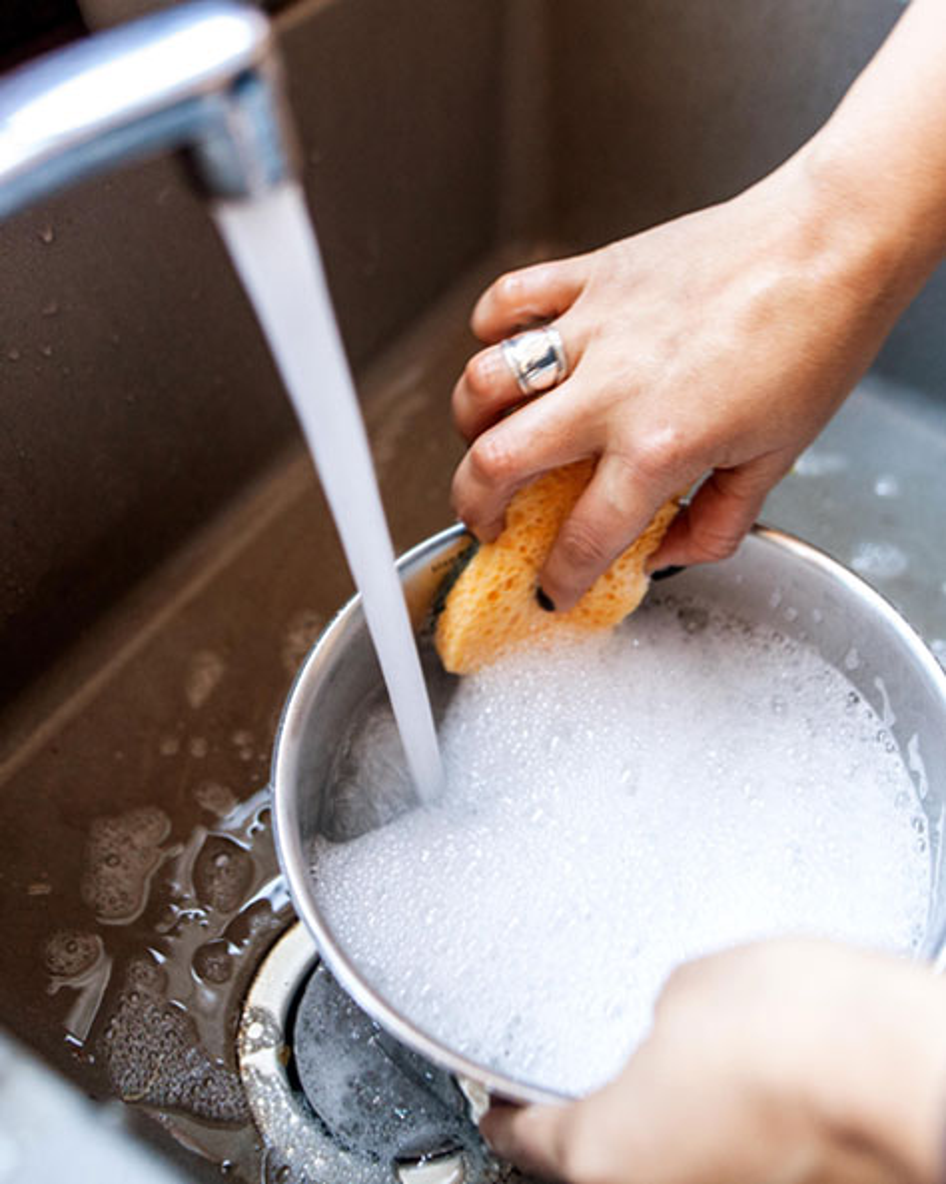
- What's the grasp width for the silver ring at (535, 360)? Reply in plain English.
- A gripper closing on the silver ring at (535, 360) needs an opening of about 19 mm.
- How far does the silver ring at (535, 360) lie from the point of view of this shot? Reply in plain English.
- The estimated depth of the silver ring at (535, 360) from the camera is 488 mm.
